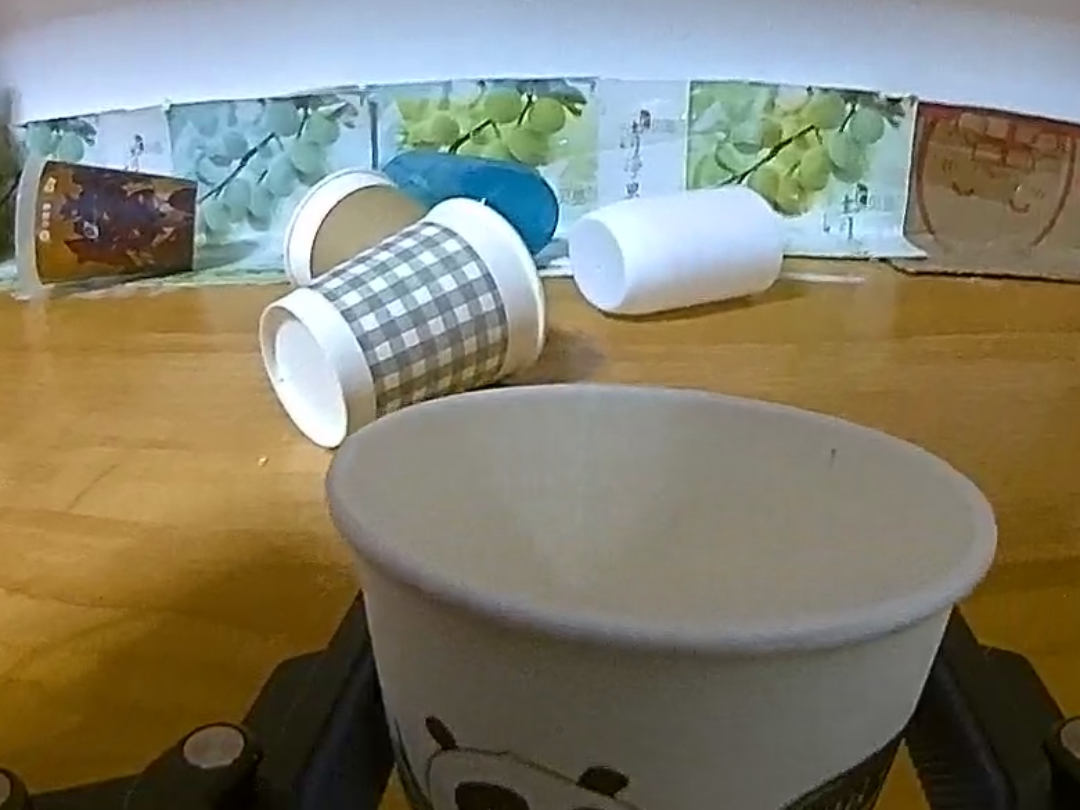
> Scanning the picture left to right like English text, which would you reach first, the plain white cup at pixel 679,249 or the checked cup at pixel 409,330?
the checked cup
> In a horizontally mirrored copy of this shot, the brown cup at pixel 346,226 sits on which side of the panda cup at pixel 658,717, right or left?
right
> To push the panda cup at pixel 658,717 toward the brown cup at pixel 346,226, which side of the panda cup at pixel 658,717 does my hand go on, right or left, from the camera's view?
right
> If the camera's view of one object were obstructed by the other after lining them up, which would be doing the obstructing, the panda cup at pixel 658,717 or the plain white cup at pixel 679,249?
the panda cup
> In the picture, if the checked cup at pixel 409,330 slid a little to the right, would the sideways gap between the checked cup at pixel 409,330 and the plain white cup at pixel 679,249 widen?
no
